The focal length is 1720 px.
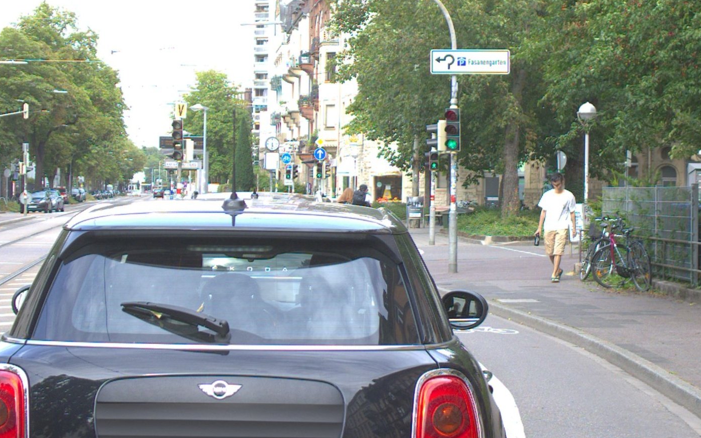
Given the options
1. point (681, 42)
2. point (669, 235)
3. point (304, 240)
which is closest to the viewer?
point (304, 240)

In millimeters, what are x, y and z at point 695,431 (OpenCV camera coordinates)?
(2220, 1357, 11105)

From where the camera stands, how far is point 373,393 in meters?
4.67

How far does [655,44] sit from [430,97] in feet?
109

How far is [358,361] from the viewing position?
185 inches

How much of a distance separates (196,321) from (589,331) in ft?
41.2

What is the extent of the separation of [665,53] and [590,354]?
12.4 ft

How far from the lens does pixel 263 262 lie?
5.05 metres

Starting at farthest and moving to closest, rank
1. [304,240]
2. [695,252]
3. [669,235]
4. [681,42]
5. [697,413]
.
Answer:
[669,235] → [695,252] → [681,42] → [697,413] → [304,240]

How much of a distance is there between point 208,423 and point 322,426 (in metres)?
0.31

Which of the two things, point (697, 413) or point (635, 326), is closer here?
point (697, 413)

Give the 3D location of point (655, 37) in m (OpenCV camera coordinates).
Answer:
(3.34, -1.98, 18.88)

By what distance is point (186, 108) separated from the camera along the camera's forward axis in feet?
151

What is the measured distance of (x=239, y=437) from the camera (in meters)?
4.69

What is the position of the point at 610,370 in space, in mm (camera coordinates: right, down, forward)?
(2224, 1285, 14767)

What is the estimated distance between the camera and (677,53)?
58.9 feet

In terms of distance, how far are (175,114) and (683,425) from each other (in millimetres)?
35490

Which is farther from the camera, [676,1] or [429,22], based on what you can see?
[429,22]

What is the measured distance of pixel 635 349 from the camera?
1576cm

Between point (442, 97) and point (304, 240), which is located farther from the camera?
point (442, 97)

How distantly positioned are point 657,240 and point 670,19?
7.71 metres

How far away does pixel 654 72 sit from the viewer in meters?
19.7

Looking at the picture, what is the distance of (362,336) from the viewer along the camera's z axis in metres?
4.82
